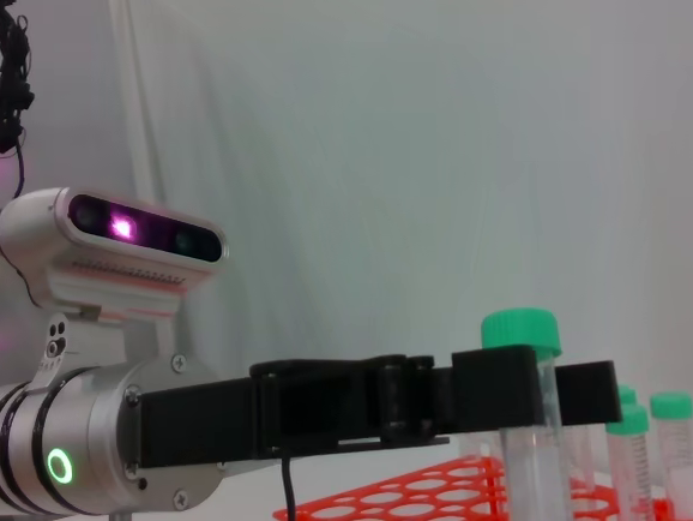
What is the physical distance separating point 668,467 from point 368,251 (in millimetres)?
548

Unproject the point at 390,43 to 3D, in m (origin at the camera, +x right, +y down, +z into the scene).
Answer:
(0.050, -0.246, 0.824)

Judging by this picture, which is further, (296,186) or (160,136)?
(160,136)

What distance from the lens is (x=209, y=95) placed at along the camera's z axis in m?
1.260

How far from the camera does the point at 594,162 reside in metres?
0.624

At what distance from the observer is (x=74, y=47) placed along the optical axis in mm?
1763

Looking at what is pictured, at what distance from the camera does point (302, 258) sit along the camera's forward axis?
104.9 cm

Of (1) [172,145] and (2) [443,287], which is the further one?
(1) [172,145]

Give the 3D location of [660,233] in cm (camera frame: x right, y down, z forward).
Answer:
(25.3, -2.2, 58.2)

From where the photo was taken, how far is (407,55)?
80.4 centimetres

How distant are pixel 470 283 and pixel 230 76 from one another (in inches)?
23.86

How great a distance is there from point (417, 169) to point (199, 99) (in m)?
0.623

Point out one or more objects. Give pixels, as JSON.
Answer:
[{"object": "tube", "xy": [524, 448]}]

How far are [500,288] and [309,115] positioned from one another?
393mm

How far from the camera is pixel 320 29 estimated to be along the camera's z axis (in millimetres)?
933

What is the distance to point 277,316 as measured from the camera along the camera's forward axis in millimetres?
1142

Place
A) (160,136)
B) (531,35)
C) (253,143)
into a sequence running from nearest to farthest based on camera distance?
(531,35)
(253,143)
(160,136)

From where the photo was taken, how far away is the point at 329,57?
0.926 metres
